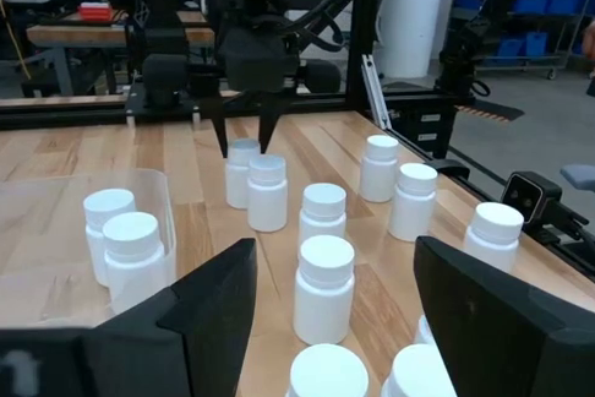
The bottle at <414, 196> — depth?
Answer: The bottle at <414, 196> sits about 37.3 cm away.
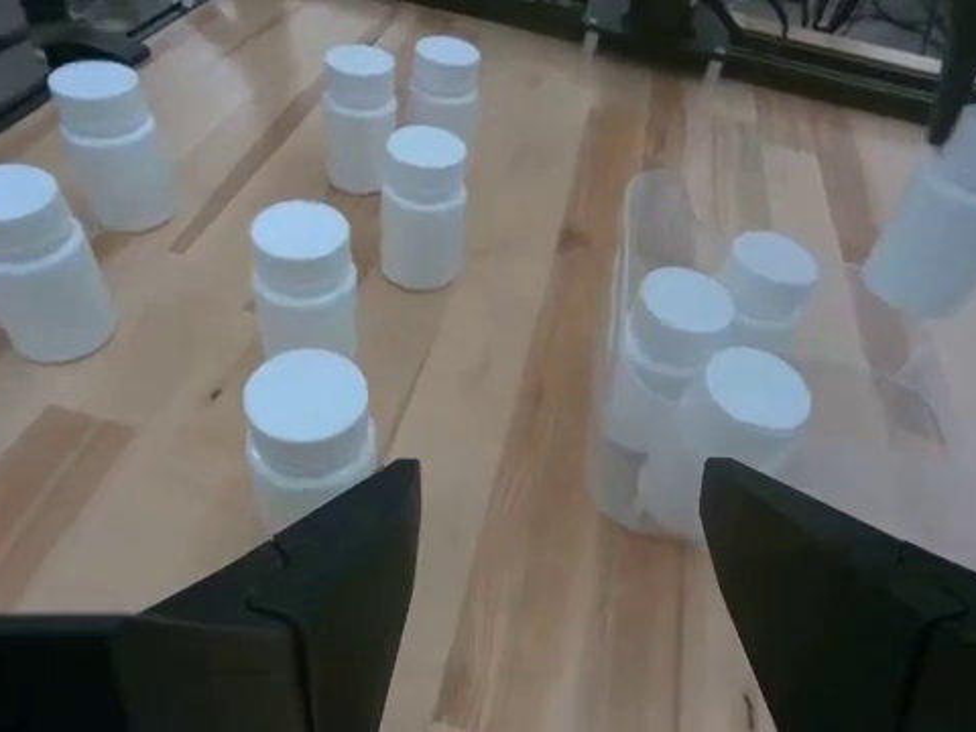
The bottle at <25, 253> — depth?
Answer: The bottle at <25, 253> sits about 23.4 cm away.
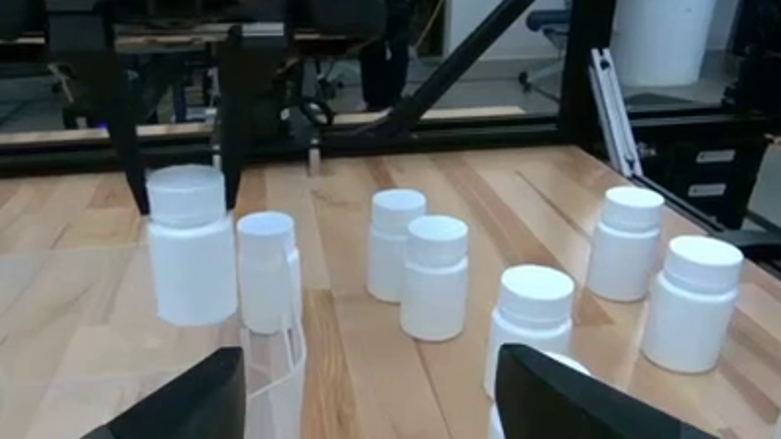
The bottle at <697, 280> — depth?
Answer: The bottle at <697, 280> sits about 33.7 cm away.
